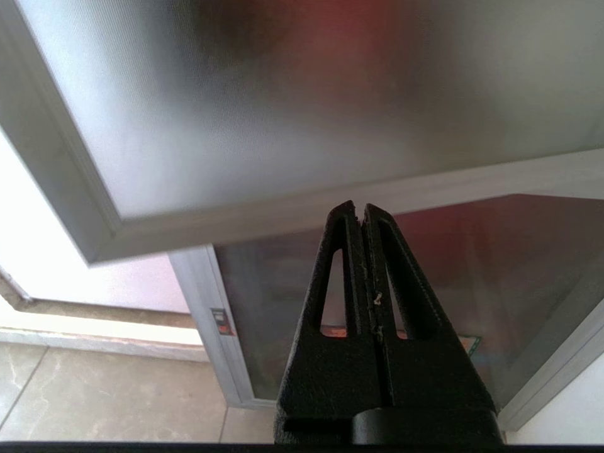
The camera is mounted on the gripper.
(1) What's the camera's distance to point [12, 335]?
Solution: 126.3 centimeters
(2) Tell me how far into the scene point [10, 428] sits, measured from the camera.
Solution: 112.3 centimeters
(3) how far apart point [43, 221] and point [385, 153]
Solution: 85.5 centimeters
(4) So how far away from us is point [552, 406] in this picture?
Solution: 77.8 centimeters
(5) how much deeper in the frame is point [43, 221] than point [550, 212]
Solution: 49.8 centimeters
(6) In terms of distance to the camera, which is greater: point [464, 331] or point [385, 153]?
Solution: point [464, 331]
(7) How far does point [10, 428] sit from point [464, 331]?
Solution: 121.0 centimeters
